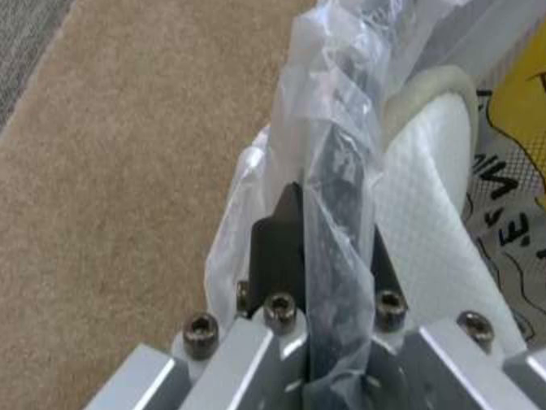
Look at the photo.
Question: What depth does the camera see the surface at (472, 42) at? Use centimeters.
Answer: 18.3cm

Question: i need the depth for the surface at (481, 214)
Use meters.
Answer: 0.251m

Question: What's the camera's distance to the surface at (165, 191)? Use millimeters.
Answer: 399mm

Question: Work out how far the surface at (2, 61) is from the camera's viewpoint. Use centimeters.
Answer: 43.0cm

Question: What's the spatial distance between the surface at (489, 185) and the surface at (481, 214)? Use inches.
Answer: 0.7in

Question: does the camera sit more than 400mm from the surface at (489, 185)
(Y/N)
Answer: N

